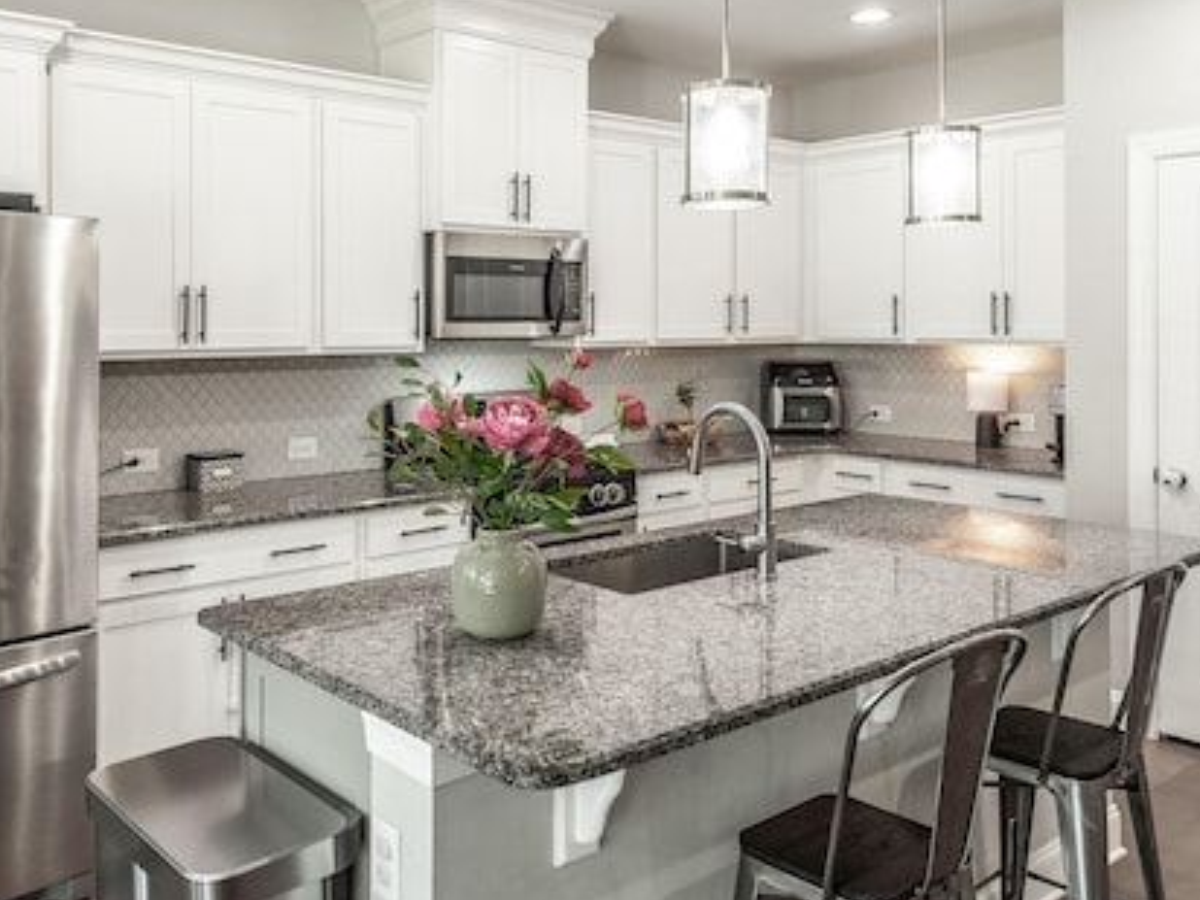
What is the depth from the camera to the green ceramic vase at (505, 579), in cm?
196.3
